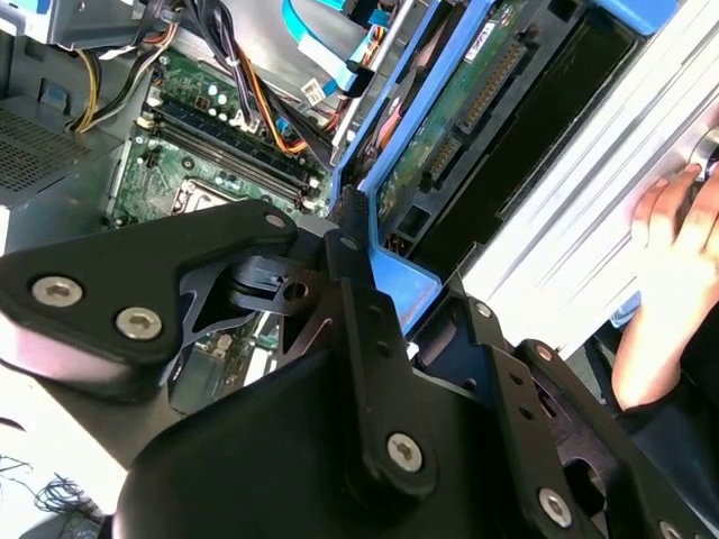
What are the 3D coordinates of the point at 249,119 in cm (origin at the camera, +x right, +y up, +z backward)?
(-8.3, 11.4, -34.2)

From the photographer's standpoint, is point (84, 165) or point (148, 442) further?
point (84, 165)

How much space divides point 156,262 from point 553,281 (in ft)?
1.53

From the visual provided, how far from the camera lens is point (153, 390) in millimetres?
66

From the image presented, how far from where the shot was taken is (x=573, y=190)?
1.385 ft

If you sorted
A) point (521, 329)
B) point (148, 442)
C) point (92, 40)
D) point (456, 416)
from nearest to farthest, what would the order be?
1. point (148, 442)
2. point (456, 416)
3. point (92, 40)
4. point (521, 329)

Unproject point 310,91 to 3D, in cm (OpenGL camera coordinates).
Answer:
(-3.5, 13.0, -32.8)

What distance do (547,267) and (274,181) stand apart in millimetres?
293

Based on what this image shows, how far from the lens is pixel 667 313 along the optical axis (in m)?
0.45

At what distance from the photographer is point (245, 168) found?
0.39 metres

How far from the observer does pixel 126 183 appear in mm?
405

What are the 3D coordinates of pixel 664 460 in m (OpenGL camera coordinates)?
(0.380, -0.241, -0.546)

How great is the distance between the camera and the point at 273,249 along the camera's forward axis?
4.04 inches

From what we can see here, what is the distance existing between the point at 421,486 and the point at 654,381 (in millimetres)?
607

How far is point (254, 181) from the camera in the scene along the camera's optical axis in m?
0.40

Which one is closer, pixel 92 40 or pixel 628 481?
pixel 628 481

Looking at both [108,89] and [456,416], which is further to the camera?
[108,89]

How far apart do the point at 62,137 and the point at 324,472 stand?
1.299 feet

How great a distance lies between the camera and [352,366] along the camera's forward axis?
7.3 centimetres

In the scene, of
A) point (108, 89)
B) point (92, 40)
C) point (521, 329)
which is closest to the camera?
point (92, 40)

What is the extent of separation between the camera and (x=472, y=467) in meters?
0.07

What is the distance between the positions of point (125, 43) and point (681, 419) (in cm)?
69.3

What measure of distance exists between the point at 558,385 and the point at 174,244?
0.09 meters
